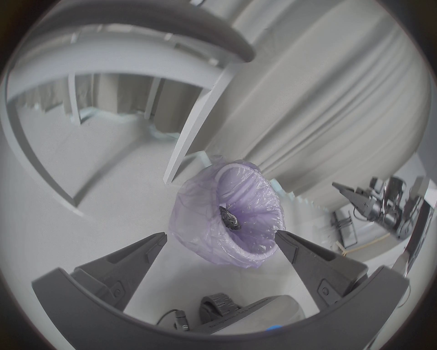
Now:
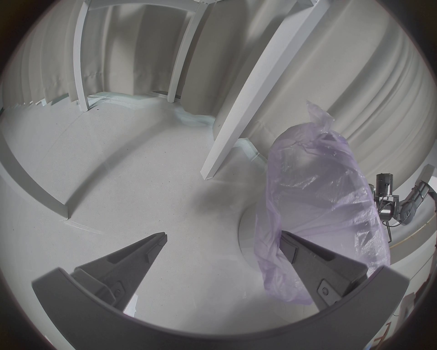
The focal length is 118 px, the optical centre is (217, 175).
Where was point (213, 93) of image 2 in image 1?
[177, 118]
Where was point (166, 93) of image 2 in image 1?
[143, 110]
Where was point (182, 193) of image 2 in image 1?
[150, 191]
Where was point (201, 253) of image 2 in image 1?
[159, 229]
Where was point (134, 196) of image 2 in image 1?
[120, 193]
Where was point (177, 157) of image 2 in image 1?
[148, 167]
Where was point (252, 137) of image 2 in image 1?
[207, 150]
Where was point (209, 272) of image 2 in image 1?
hidden
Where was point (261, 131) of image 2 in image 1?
[213, 147]
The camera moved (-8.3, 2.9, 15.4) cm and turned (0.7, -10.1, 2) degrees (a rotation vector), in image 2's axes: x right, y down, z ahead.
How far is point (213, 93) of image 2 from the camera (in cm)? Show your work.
In image 1: (177, 118)
Lens distortion: too large to triangulate
Depth ≈ 34.2 cm
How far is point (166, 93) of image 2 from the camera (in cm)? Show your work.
In image 1: (143, 110)
Lens distortion: too large to triangulate
Depth ≈ 41.1 cm
